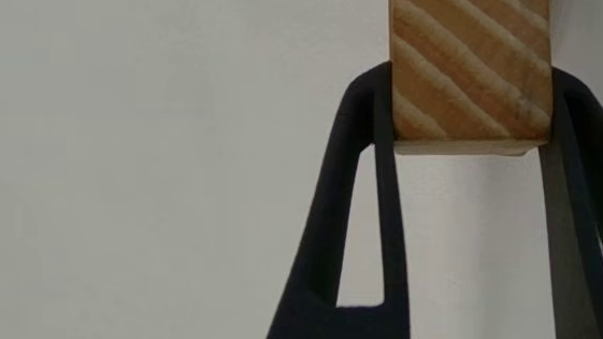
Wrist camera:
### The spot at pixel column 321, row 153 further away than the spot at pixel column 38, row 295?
no

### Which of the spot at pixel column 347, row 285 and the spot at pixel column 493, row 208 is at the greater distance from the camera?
the spot at pixel column 347, row 285

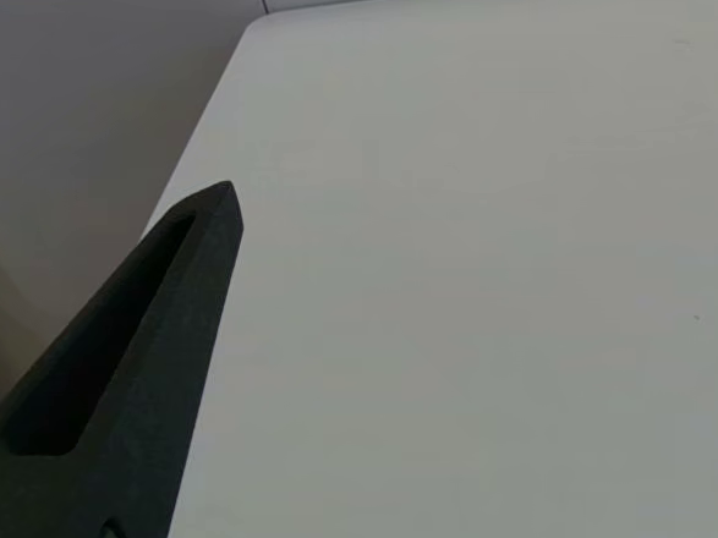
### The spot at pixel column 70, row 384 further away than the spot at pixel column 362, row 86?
no

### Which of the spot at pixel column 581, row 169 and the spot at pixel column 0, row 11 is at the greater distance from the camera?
the spot at pixel column 0, row 11

